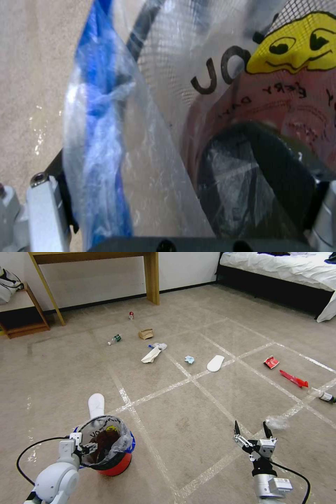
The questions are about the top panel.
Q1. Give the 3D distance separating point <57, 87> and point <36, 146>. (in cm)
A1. 12 cm

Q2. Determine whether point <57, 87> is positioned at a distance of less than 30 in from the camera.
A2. yes

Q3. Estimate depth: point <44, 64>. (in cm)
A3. 48 cm

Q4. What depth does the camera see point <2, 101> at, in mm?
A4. 473 mm

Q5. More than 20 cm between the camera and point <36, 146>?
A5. yes

